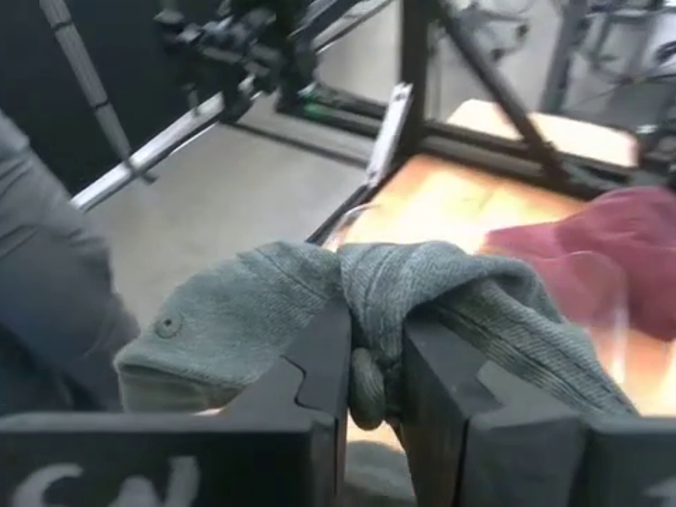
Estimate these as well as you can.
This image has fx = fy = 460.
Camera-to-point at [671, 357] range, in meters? 0.474
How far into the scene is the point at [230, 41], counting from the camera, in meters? 0.714
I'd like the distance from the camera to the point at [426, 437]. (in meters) 0.077
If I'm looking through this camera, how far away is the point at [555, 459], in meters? 0.041
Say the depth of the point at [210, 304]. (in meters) 0.129
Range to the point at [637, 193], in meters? 0.535
